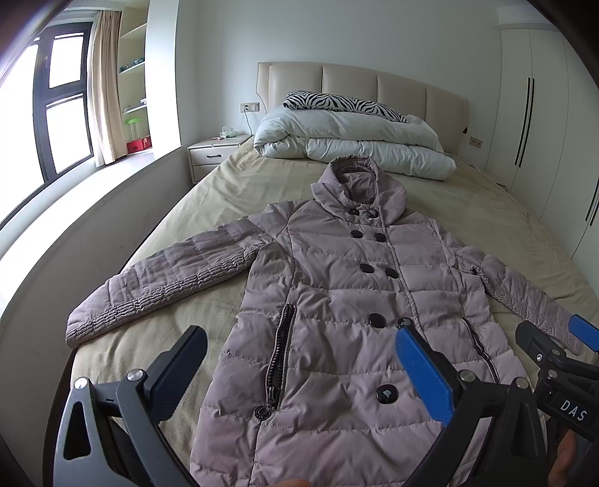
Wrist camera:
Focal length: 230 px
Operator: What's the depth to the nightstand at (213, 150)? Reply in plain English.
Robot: Along the camera's viewing axis, the nightstand at (213, 150) is 156.8 centimeters out.
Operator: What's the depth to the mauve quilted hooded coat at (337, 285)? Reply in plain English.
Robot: Along the camera's viewing axis, the mauve quilted hooded coat at (337, 285) is 36.3 centimeters out.
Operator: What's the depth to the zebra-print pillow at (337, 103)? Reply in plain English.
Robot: Along the camera's viewing axis, the zebra-print pillow at (337, 103) is 84.4 centimeters out.
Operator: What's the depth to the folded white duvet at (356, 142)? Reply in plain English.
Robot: Along the camera's viewing axis, the folded white duvet at (356, 142) is 89.7 centimeters out.
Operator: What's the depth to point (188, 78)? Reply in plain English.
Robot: Along the camera's viewing axis, point (188, 78) is 134.3 centimeters out.
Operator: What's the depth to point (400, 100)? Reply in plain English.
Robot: Along the camera's viewing axis, point (400, 100) is 137.5 centimeters out.
